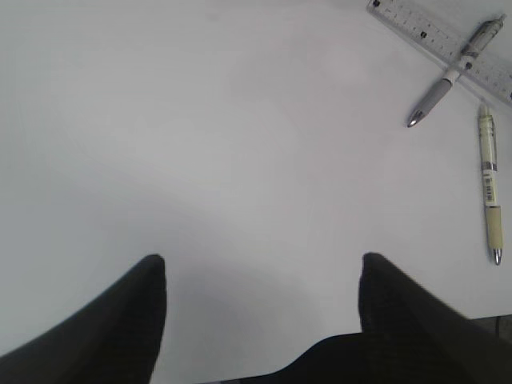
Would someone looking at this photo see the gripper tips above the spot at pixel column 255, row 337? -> Yes
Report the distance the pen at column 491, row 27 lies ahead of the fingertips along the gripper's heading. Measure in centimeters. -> ~27.8 centimeters
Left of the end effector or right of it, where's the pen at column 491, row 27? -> Right
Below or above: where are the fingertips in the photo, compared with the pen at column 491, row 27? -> Below
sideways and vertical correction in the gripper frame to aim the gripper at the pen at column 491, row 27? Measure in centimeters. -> Right 20.5 centimeters, up 7.2 centimeters
